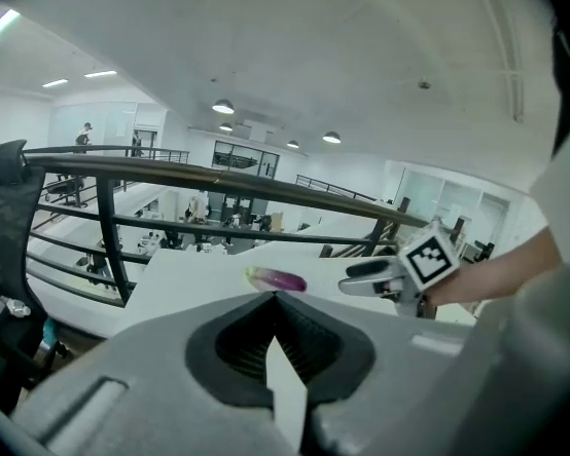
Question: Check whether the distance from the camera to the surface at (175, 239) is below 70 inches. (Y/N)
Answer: N

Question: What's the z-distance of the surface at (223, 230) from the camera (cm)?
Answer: About 59.9 centimetres

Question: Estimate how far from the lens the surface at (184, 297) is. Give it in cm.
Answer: About 29.5 centimetres

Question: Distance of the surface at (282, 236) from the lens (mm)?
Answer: About 712 millimetres

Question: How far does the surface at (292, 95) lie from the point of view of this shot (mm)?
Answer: About 3656 millimetres

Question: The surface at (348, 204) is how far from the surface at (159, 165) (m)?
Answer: About 0.809 metres

